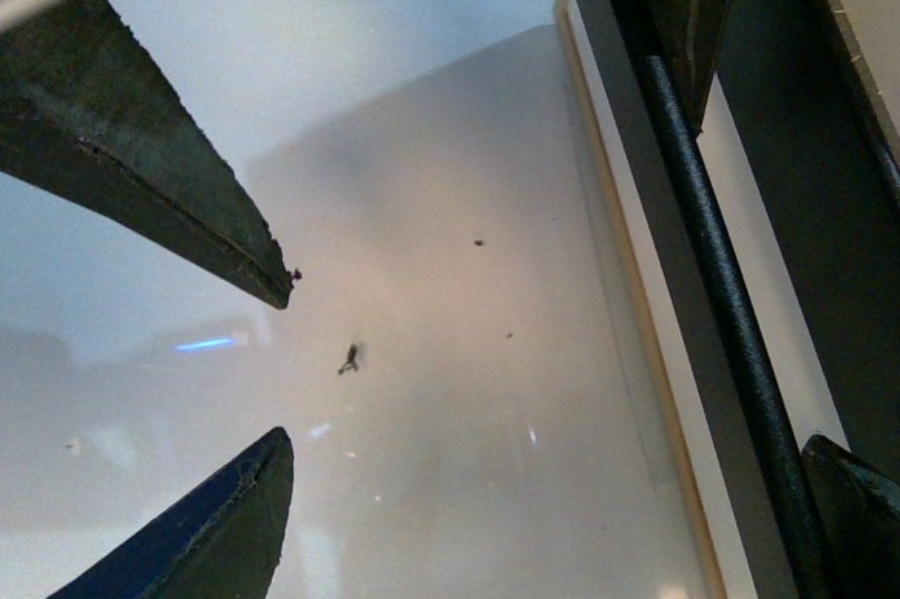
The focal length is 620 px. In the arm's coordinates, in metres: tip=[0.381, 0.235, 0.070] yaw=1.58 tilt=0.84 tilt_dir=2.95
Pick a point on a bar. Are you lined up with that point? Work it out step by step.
Bar: at (726, 294)
Going straight down, the gripper lands at: (423, 479)
Gap right in the image: about 0.021 m
Gap up in the image: about 0.023 m
Image right, in the arm's axes = (cos(yaw), sin(yaw)) = (cos(1.58), sin(1.58)) = (-0.009, 1.000)
Image up, in the arm's axes = (-sin(yaw), cos(yaw)) = (-1.000, -0.009)
Move = gap right * image right + gap up * image up = 0.021 * (-0.009, 1.000) + 0.023 * (-1.000, -0.009) = (-0.023, 0.021) m
Goal = tip + move = (0.381, 0.235) + (-0.023, 0.021) = (0.358, 0.256) m
Distance to move = sqrt((-0.023)^2 + 0.021^2) = 0.031 m
Lined up (within 0.02 m)? 0.031 >= 0.02, so no
